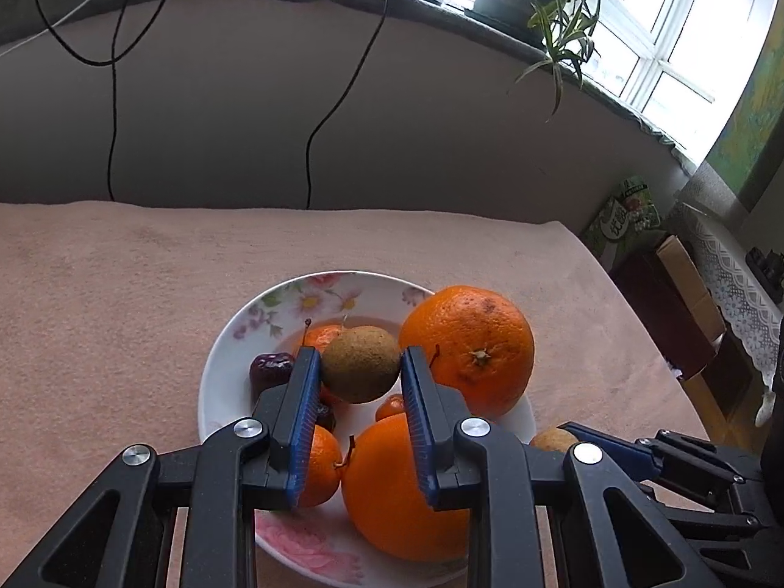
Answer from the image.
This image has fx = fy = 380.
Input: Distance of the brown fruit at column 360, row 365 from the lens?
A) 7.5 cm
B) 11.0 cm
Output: B
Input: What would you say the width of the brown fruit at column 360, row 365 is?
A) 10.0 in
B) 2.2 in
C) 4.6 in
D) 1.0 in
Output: D
